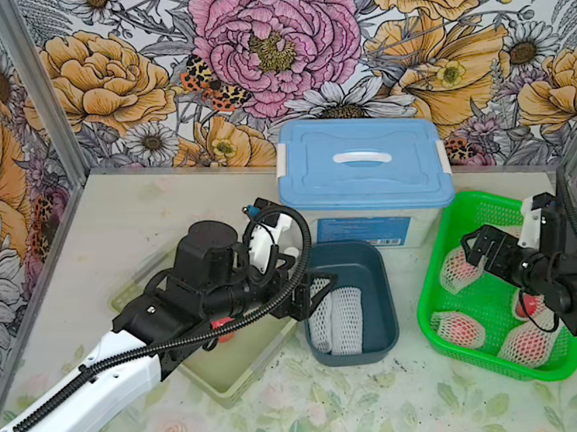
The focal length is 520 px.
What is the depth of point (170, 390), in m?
0.90
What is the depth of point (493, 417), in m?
0.87
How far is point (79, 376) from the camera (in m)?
0.49
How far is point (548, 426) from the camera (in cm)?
86.3
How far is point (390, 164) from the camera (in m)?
1.01
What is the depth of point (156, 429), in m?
0.86
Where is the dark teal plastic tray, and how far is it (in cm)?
(361, 266), 104.6 cm
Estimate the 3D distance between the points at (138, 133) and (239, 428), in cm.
70.6
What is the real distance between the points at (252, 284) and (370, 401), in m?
0.38
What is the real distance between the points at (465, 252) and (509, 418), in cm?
30.3
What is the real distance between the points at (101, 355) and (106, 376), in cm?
2.6
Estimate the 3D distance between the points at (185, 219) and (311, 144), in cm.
33.9
